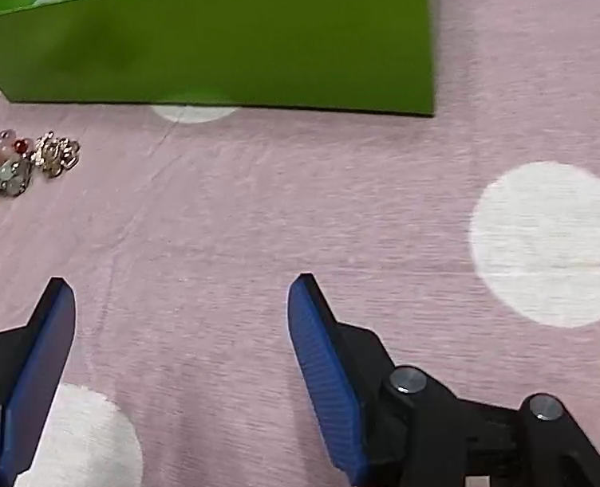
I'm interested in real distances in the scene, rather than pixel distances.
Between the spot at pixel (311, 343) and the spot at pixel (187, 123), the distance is 161 mm.
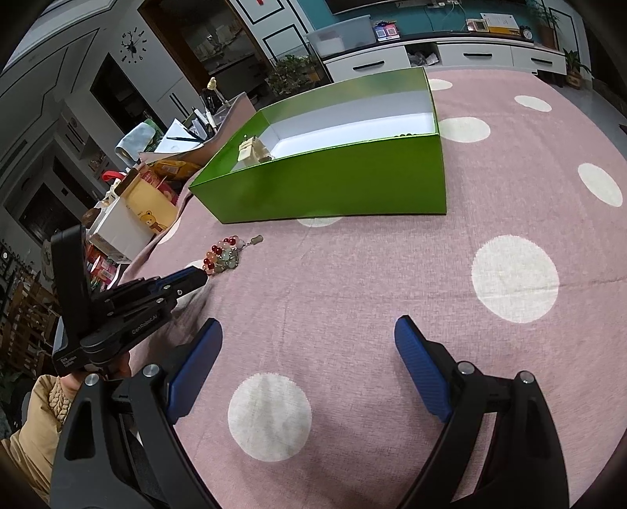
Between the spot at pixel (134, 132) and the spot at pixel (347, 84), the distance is 602 mm.
